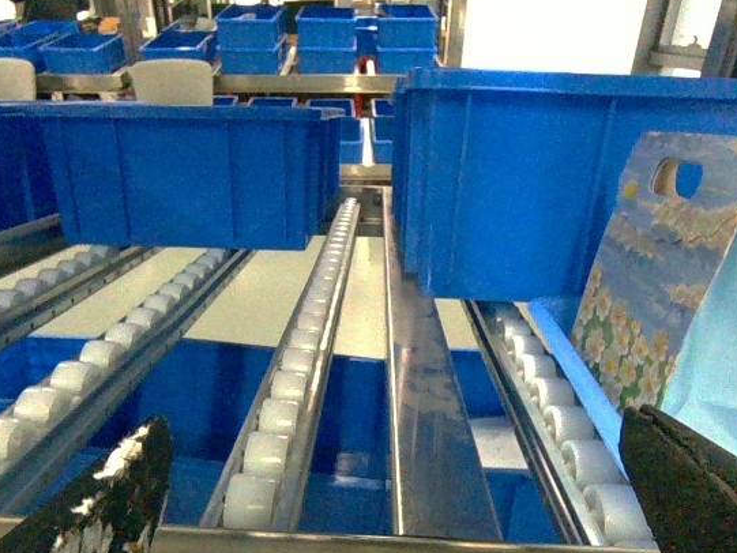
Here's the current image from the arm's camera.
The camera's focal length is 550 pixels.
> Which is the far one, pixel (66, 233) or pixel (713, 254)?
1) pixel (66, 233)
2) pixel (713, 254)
1
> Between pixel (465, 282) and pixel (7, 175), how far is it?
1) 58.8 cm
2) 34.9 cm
1
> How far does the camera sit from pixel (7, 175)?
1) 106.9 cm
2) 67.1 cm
2
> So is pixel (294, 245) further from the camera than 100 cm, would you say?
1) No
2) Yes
1
